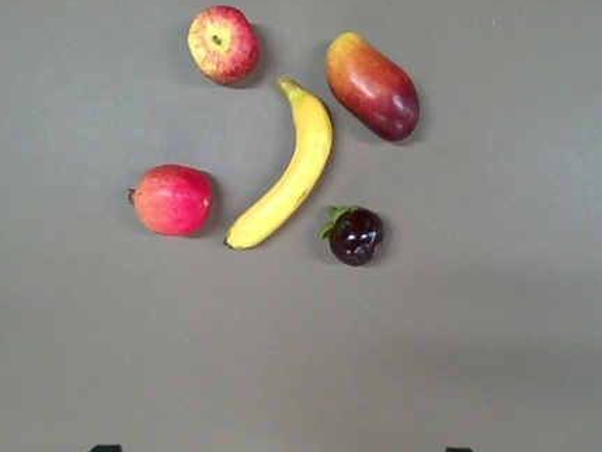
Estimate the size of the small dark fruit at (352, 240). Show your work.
True span ≈ 6.0 cm
Edges: (336, 257), (376, 216)
Span in pixels = sqrt((376 - 336)^2 + (257 - 216)^2) = 57 px
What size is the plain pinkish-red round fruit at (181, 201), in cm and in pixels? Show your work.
True span ≈ 8.2 cm
Edges: (131, 195), (212, 205)
Span in pixels = sqrt((212 - 131)^2 + (205 - 195)^2) = 82 px
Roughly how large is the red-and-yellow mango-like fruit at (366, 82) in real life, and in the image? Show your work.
True span ≈ 11.7 cm
Edges: (328, 49), (416, 126)
Span in pixels = sqrt((416 - 328)^2 + (126 - 49)^2) = 117 px
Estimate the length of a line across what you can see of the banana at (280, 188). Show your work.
True span ≈ 16.4 cm
Edges: (263, 242), (311, 94)
Span in pixels = sqrt((311 - 263)^2 + (242 - 94)^2) = 156 px
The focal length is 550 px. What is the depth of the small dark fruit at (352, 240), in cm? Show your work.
Depth = focal length * true span / span in pixels = 550 * 6.0 / 57 = 57.9 cm
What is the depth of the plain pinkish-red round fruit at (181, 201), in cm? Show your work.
Depth = focal length * true span / span in pixels = 550 * 8.2 / 82 = 55.0 cm
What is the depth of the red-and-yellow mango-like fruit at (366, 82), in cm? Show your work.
Depth = focal length * true span / span in pixels = 550 * 11.7 / 117 = 55.0 cm
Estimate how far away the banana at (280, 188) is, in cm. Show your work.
Depth = focal length * true span / span in pixels = 550 * 16.4 / 156 = 57.8 cm
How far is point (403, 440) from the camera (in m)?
0.64
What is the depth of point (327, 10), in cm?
58.0
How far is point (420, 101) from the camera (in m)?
0.59
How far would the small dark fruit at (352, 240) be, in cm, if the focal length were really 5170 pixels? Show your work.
Depth = focal length * true span / span in pixels = 5170 * 6.0 / 57 = 544.2 cm
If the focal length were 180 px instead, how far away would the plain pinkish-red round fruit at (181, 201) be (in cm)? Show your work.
Depth = focal length * true span / span in pixels = 180 * 8.2 / 82 = 18.0 cm
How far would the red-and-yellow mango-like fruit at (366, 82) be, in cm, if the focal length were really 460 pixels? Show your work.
Depth = focal length * true span / span in pixels = 460 * 11.7 / 117 = 46.0 cm
